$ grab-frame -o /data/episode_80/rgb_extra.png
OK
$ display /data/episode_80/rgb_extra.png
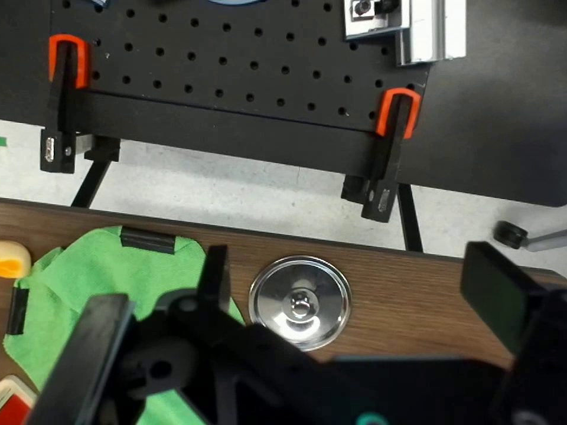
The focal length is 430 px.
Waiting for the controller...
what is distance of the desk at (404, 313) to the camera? 42.3 centimetres
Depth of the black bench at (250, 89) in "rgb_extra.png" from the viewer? 36.4 centimetres
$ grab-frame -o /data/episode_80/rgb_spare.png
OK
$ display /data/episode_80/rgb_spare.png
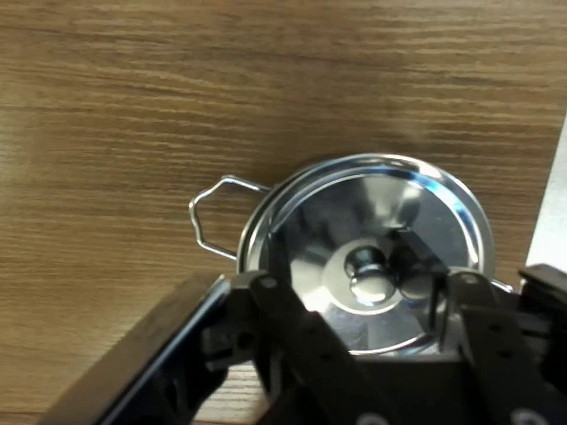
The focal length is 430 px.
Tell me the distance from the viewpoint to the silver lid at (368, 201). 17.5 centimetres
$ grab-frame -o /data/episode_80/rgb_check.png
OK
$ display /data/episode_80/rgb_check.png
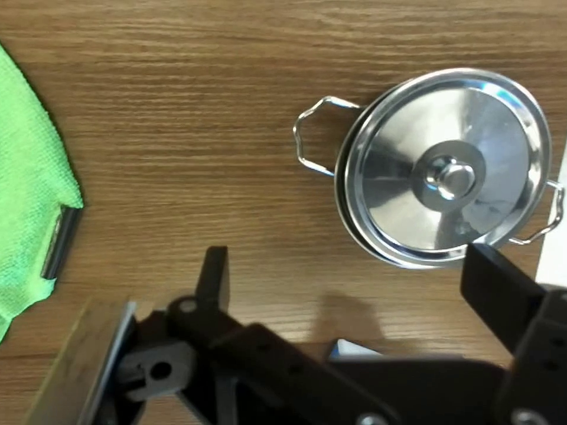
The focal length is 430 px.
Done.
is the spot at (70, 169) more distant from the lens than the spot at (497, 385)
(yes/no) yes
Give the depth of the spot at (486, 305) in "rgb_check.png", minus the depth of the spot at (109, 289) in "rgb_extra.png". -25.9 centimetres
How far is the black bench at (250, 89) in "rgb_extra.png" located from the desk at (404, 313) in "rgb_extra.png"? 25.6 centimetres
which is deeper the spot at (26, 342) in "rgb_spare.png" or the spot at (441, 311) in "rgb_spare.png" the spot at (26, 342) in "rgb_spare.png"
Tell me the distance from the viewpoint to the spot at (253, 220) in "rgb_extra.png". 117.3 centimetres
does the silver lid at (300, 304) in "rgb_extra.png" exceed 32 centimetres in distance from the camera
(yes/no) yes
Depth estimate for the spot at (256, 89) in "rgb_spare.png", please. 18.5 centimetres
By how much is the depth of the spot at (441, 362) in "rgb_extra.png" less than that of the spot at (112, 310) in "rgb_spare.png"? 13.5 centimetres
